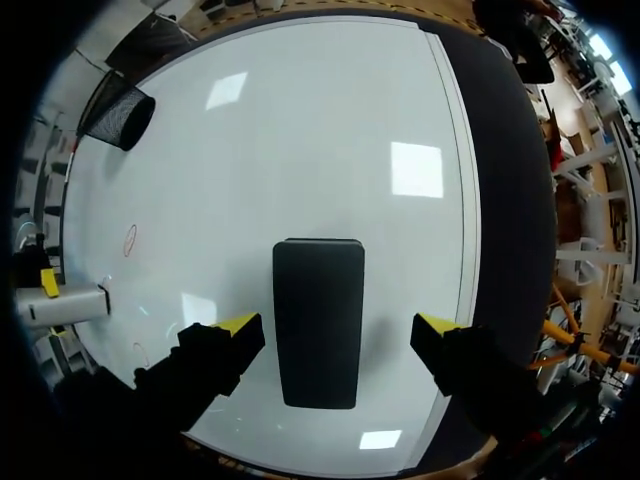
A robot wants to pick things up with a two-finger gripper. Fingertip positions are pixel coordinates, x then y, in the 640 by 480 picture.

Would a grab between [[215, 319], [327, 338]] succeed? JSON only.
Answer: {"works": false, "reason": "finger_hits_object"}

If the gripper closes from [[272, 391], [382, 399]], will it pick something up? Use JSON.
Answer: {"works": false, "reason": "slips"}

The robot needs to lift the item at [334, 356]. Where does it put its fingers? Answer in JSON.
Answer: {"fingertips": [[264, 313], [382, 324]]}

